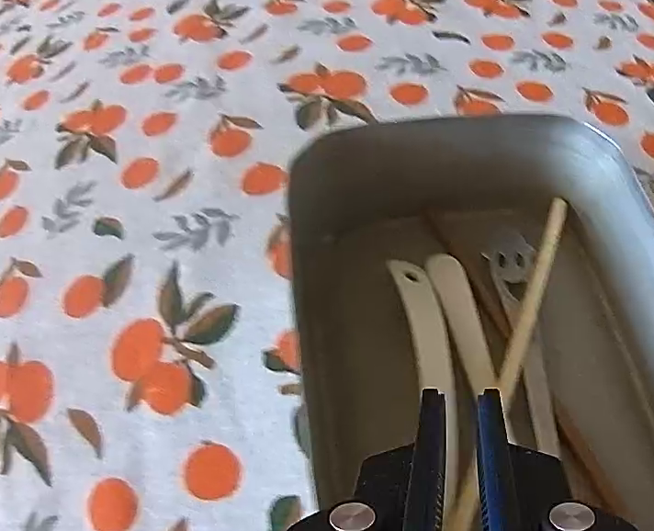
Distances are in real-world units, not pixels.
Going straight from the spot at pixel [477, 205] to the spot at pixel [414, 211] covers 2.7 cm.
From where the picture was taken, the spot at pixel [414, 211] is about 23.5 cm away.
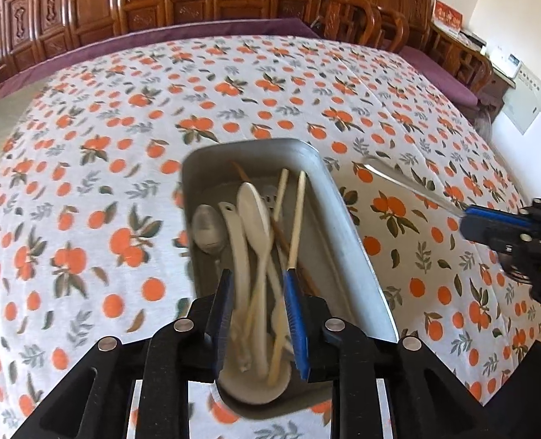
Going straight from the spot at pixel [158, 247] to the spot at pixel [105, 91] covers 33.6 cm.
From where the picture was taken, the spot at pixel [105, 91] is about 33.6 cm away.
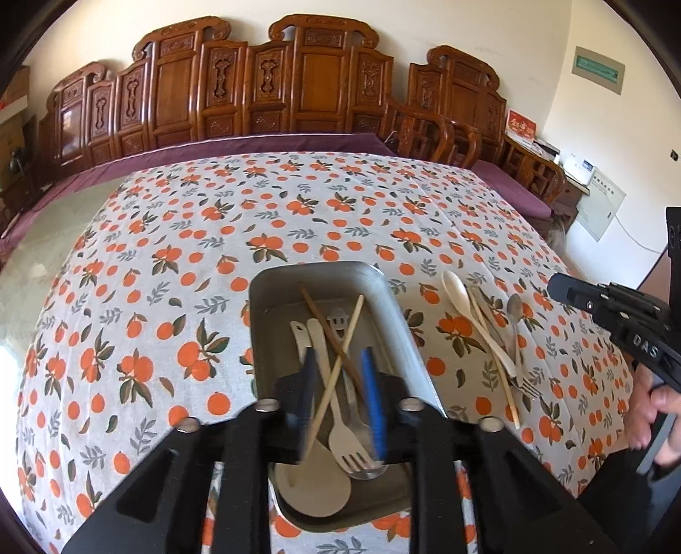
Going straight from the spot at pixel [205, 438] to the spot at pixel [504, 241] covers 53.7 cm.
From where the picture was taken, the spot at pixel [123, 221] is about 33.4 cm away.
